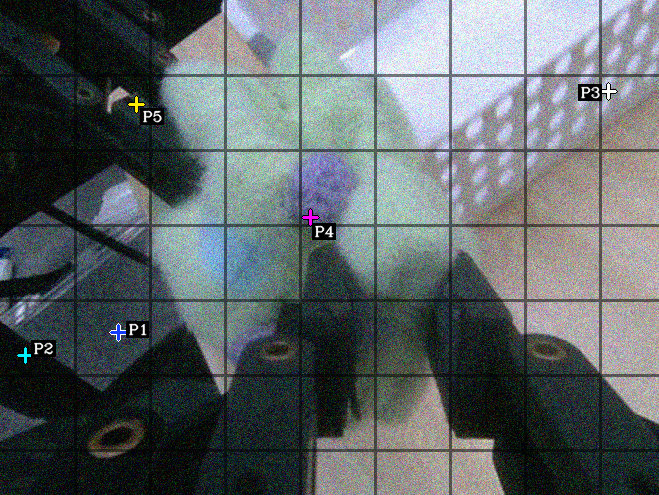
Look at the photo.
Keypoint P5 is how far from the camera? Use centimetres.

14.1

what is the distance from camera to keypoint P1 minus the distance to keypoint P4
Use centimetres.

110.2

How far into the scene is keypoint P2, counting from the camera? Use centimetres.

46.2

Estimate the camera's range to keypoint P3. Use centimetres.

20.8

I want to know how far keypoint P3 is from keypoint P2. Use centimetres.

54.2

